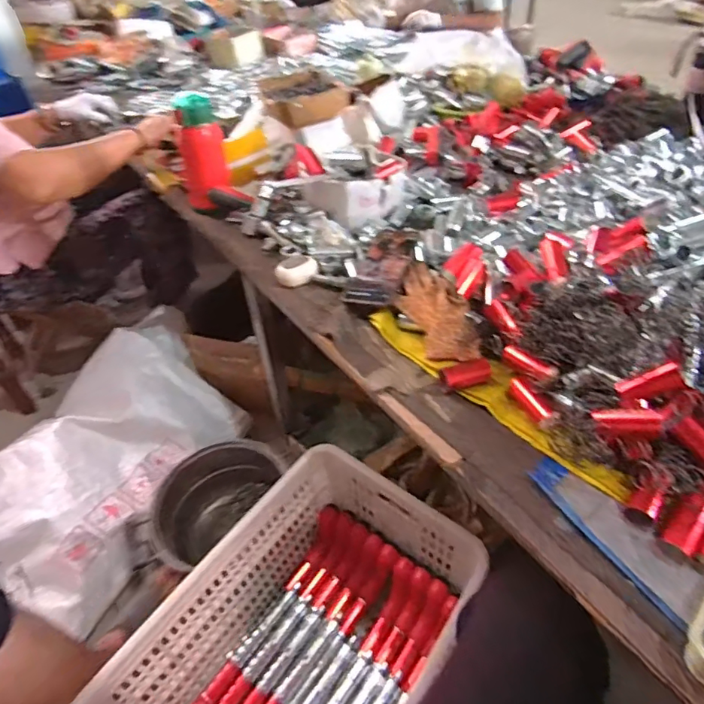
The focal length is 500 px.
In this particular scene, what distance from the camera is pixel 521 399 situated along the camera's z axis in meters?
0.583

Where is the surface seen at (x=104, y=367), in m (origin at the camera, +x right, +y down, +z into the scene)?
(-0.587, 0.033, 1.209)

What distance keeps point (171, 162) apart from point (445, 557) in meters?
0.989

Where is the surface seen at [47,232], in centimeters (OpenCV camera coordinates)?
(-72.3, -28.6, 119.0)

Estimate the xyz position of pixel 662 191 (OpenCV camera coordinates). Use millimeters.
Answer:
(476, -247, 730)

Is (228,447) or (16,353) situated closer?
(228,447)

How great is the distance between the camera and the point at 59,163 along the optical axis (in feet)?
3.100

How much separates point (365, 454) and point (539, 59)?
42.02 inches

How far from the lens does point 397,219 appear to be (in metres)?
0.890

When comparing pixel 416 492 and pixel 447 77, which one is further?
pixel 447 77

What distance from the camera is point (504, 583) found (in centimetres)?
71.2

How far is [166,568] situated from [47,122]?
116.4 centimetres

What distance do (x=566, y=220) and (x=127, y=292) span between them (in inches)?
60.09

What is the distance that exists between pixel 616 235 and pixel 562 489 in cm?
37.7

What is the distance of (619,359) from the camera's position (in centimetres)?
55.3

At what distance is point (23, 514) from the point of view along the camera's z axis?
1.029m

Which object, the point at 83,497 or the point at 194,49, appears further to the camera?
the point at 194,49

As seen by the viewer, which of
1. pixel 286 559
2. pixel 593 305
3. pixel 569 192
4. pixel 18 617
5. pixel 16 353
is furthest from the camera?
pixel 16 353

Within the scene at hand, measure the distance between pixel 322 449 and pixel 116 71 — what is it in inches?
56.27

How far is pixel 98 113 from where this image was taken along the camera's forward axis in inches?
51.00

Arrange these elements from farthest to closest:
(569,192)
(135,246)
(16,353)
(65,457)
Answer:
1. (16,353)
2. (135,246)
3. (65,457)
4. (569,192)

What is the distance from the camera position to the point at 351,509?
0.995m

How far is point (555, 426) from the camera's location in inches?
21.50
